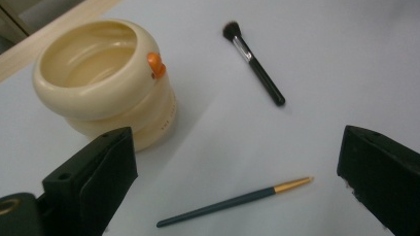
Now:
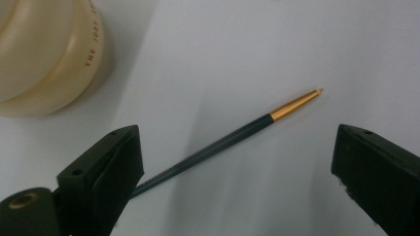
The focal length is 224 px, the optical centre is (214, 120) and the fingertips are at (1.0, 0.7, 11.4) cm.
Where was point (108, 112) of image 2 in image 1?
[163, 161]
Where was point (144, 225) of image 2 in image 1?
out of view
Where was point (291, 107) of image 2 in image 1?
[289, 185]
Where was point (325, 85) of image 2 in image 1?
[315, 175]
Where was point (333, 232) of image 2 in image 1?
out of view
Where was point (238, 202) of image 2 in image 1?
out of view
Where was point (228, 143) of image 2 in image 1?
[237, 202]
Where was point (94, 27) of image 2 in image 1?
[172, 108]
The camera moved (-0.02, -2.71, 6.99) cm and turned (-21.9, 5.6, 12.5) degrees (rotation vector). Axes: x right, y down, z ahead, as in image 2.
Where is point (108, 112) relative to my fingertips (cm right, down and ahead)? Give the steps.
Same point in image 1: (163, 161)
Lens distortion: small
Without the rotation = (163, 161) rotated by (21.9, -5.6, -12.5) degrees = (141, 88)
Parallax in x = 141 - 108 = 33 px
Pixels from centre = 141 - 214 = -73 px
Depth = (focal length × move right - pixels from centre × move ahead) / parallax = (224 × (-0.02) - (-73) × 6.99) / 33 = (-4.48 - (-510.27)) / 33 = 505.79 / 33 = 15.3 cm
Right of the camera = (x - centre x) × depth / focal length = (108 - 214) × 15.3 / 224 = -7.2 cm
Down from the camera = (y - centre y) × depth / focal length = (112 - 120) × 15.3 / 224 = -0.5 cm
From the fingertips = (right, down, depth) - fingertips = (-7.2, -0.5, 15.3) - (1.0, 0.7, 11.4) = (-8.2, -1.2, 3.9) cm
Would closing now pinch that exact spot? no
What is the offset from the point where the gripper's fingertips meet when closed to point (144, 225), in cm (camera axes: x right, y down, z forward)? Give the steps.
Same point in image 1: out of view, so can't triangulate
Estimated depth ≈ 14.7 cm
Right of the camera = (x - centre x) × depth / focal length = (144 - 214) × 14.7 / 224 = -4.6 cm
Down from the camera = (y - centre y) × depth / focal length = (225 - 120) × 14.7 / 224 = 6.9 cm
From the fingertips = (right, down, depth) - fingertips = (-4.6, 6.9, 14.7) - (1.0, 0.7, 11.4) = (-5.6, 6.2, 3.3) cm
Would closing now pinch that exact spot? no
